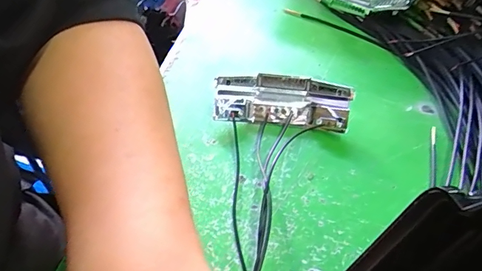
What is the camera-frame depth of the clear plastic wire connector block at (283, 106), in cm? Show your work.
Opposite edges: (215, 94), (349, 107)
Physical span across the line of sight: about 10.0 cm
Apparent span = sqrt((349 - 215)^2 + (107 - 94)^2) = 135 px
Focal length: about 430 px
Distance from the camera = focal length * physical span / apparent span = 430 * 10.0 / 135 = 31.9 cm
